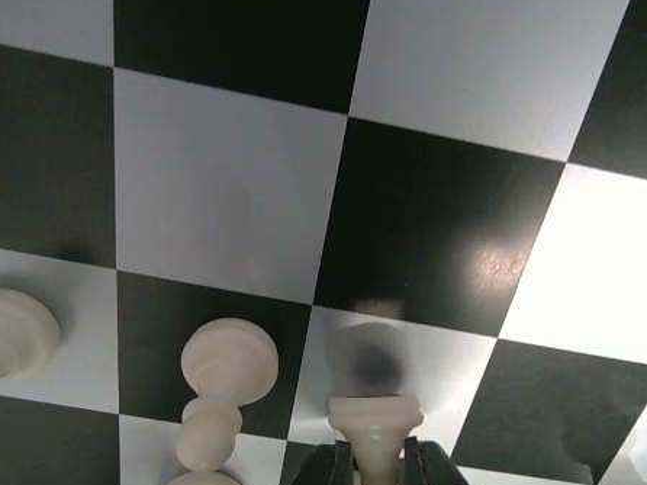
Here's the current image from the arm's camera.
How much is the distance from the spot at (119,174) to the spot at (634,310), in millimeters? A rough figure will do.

Going straight from the spot at (119,174) to the spot at (634,310) covers 83 mm.

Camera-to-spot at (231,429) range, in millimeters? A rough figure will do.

Along the camera's viewing axis, the spot at (231,429) is 81 mm out.

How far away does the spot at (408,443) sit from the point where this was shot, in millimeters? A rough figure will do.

Seen from the camera, the spot at (408,443) lies at a depth of 86 mm.

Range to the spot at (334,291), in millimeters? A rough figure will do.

The distance from the camera to the spot at (334,291) is 91 mm.

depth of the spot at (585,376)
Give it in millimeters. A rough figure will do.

The scene depth at the spot at (585,376) is 95 mm.

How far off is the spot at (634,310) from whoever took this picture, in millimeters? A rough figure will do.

The distance from the camera to the spot at (634,310) comes out to 88 mm.

